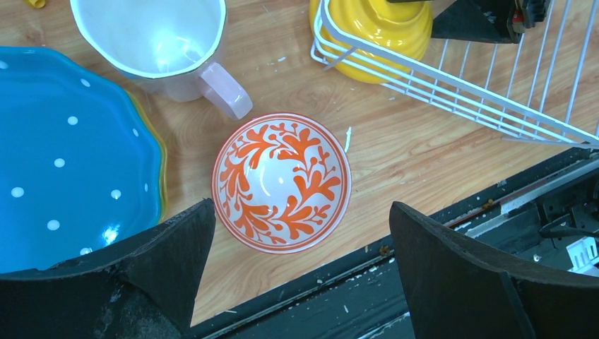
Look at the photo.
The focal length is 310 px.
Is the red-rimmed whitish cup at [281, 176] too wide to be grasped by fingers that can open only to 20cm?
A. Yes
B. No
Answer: B. No
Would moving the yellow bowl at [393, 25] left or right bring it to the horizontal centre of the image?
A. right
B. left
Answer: B. left
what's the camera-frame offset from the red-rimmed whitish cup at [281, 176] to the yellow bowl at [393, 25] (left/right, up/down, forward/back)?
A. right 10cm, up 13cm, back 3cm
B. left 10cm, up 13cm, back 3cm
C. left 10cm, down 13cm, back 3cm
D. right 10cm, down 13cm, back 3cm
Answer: A. right 10cm, up 13cm, back 3cm
